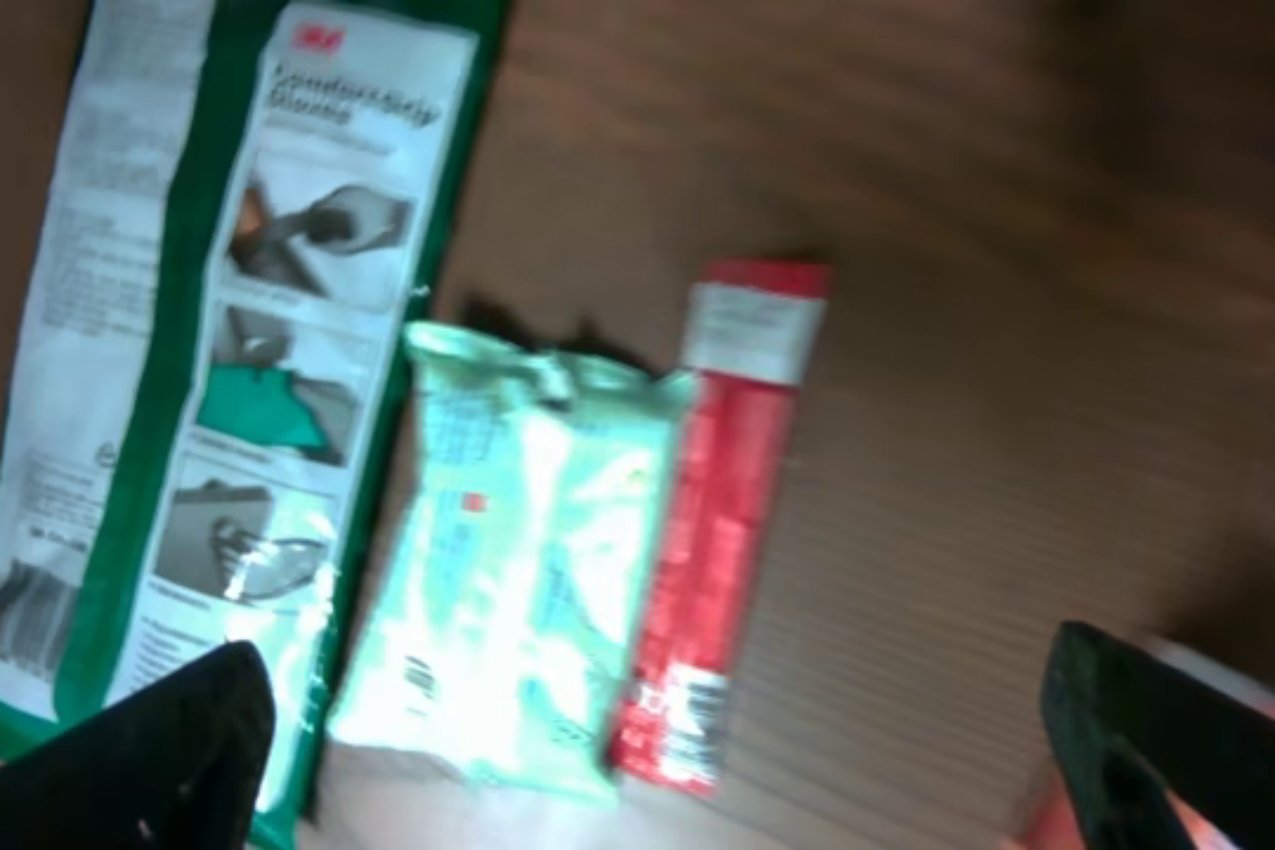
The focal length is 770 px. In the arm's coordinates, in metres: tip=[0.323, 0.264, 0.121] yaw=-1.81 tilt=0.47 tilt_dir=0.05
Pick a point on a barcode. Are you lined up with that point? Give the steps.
Barcode: pixel (27, 612)
Where the gripper would land: (708, 555)
Offset right in the picture ~ -0.216 m
Offset up in the picture ~ -0.024 m
Picture right, in the arm's axes = (cos(yaw), sin(yaw)) = (cos(-1.81), sin(-1.81)) = (-0.237, -0.972)
Picture up, in the arm's axes = (-sin(yaw), cos(yaw)) = (0.972, -0.237)
Move = offset right * picture right + offset up * picture up = -0.216 * (-0.237, -0.972) + (-0.024) * (0.972, -0.237) = (0.028, 0.216) m
New position = tip + move = (0.323, 0.264) + (0.028, 0.216) = (0.351, 0.480) m
Distance to move = sqrt(0.028**2 + 0.216**2) = 0.218 m
Lined up (within 0.02 m)? 0.218 >= 0.02, so no
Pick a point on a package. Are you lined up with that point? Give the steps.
Package: pixel (232, 279)
Where the gripper would land: (708, 555)
Offset right in the picture ~ -0.141 m
Offset up in the picture ~ 0.080 m
Picture right, in the arm's axes = (cos(yaw), sin(yaw)) = (cos(-1.81), sin(-1.81)) = (-0.237, -0.972)
Picture up, in the arm's axes = (-sin(yaw), cos(yaw)) = (0.972, -0.237)
Move = offset right * picture right + offset up * picture up = -0.141 * (-0.237, -0.972) + 0.080 * (0.972, -0.237) = (0.111, 0.118) m
New position = tip + move = (0.323, 0.264) + (0.111, 0.118) = (0.434, 0.382) m
Distance to move = sqrt(0.111**2 + 0.118**2) = 0.162 m
Lined up (within 0.02 m)? 0.162 >= 0.02, so no
